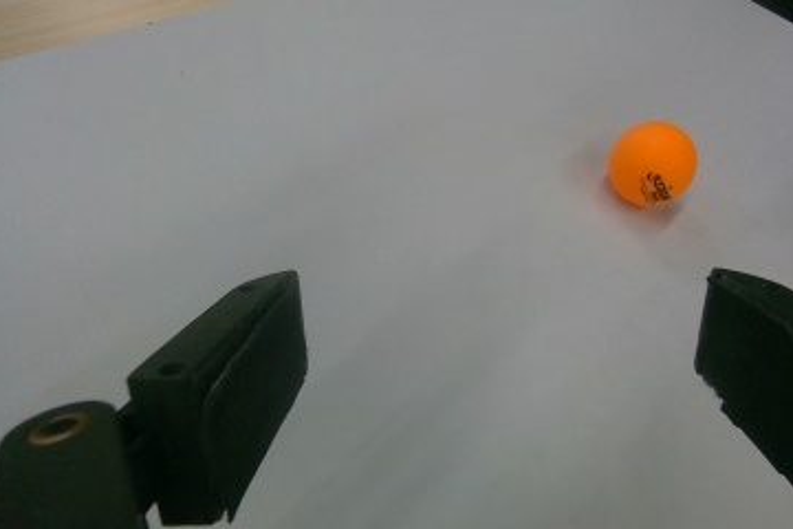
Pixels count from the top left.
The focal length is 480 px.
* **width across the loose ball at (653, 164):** 3.9 centimeters
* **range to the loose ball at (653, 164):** 21.4 centimeters
